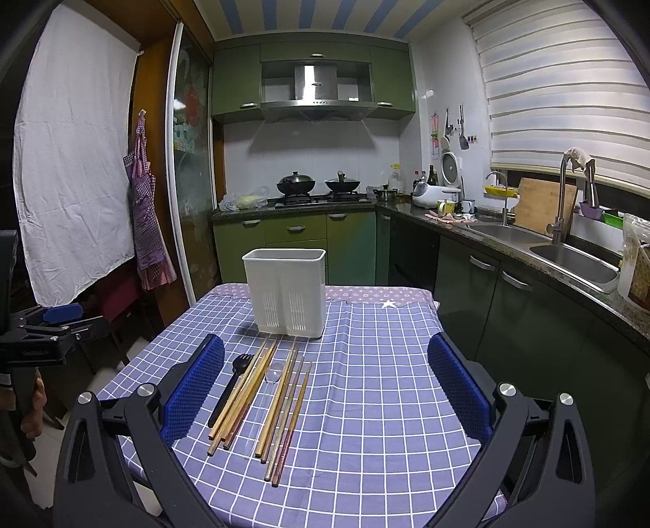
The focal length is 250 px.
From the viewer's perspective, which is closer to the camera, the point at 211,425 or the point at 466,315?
the point at 211,425

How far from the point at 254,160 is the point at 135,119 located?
1255 millimetres

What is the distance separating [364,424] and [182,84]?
185.0 centimetres

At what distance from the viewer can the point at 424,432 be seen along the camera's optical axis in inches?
9.71

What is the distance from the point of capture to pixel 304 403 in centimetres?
31.3

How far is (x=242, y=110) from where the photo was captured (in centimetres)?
163.6

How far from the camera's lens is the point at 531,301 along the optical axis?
0.542 m

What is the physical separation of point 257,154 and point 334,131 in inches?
29.68

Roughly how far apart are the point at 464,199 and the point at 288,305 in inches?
58.37

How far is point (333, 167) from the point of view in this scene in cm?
224.0

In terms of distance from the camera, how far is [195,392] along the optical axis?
0.262 ft

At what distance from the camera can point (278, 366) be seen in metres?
0.390

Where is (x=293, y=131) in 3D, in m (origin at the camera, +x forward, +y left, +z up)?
(2.075, 0.267, 1.273)

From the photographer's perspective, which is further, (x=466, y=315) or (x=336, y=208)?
(x=336, y=208)

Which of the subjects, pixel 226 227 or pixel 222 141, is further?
pixel 222 141

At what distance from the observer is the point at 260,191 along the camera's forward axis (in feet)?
6.719

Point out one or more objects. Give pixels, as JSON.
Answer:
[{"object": "clear plastic spoon", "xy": [274, 373]}]

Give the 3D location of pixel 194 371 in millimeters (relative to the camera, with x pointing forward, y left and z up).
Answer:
(83, 50, -40)
